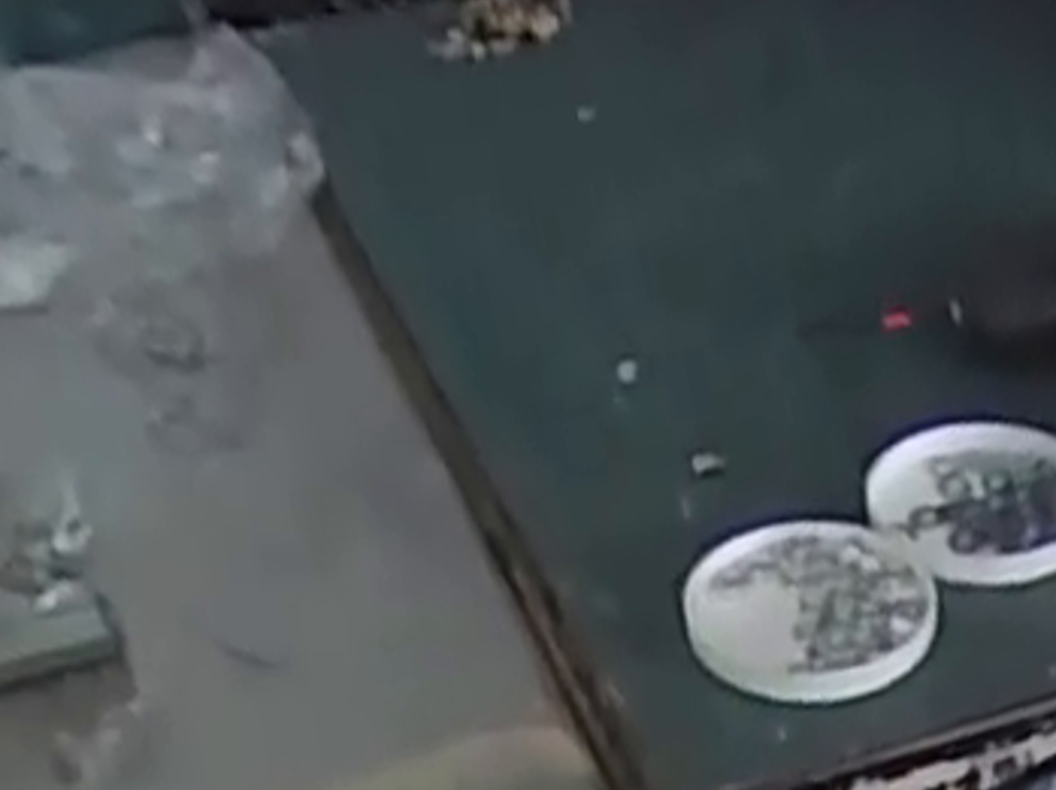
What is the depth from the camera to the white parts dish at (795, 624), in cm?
88.3
